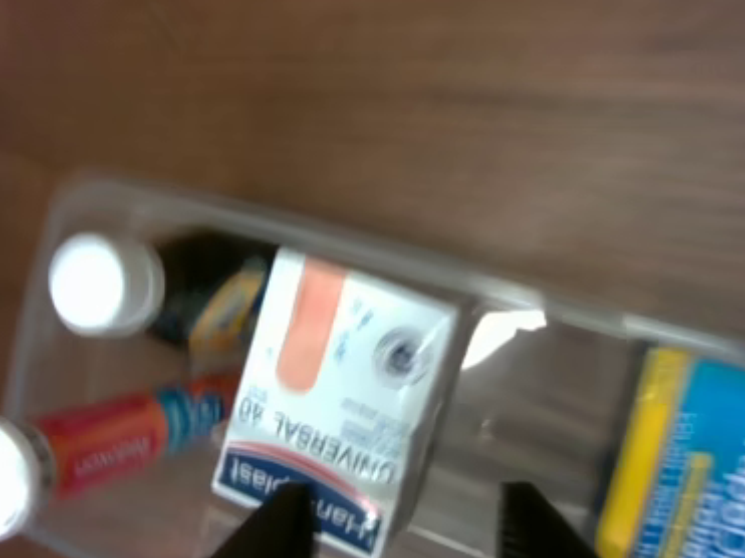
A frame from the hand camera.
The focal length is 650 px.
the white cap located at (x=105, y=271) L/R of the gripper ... left
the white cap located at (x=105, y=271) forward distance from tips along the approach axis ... 0.112 m
